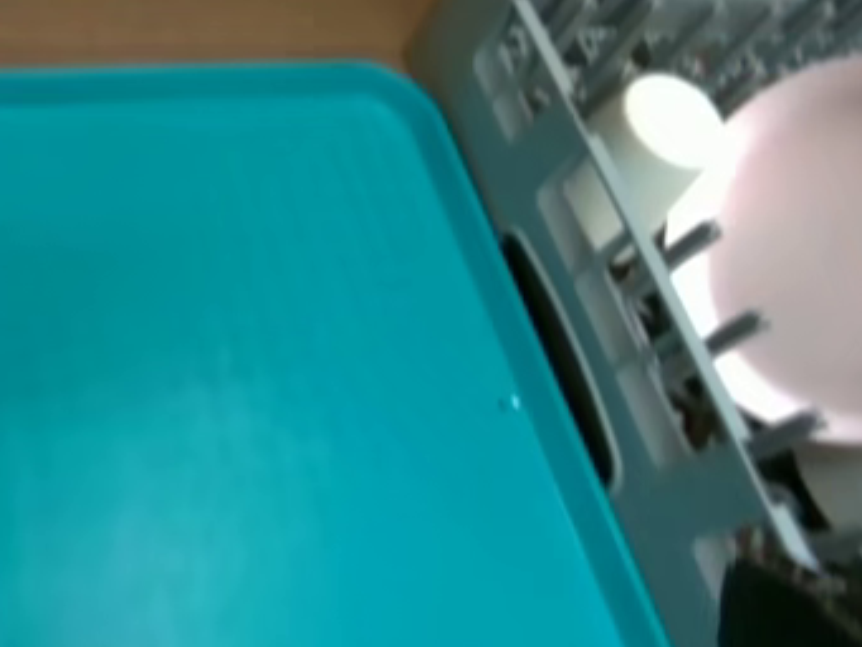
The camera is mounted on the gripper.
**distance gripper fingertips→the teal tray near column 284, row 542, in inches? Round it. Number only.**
11

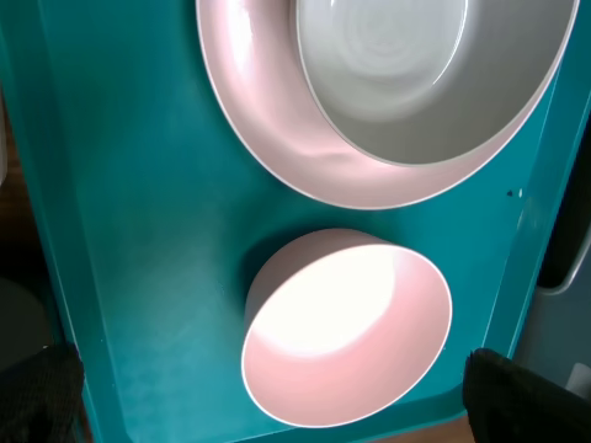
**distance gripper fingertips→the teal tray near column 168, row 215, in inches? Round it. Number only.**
5

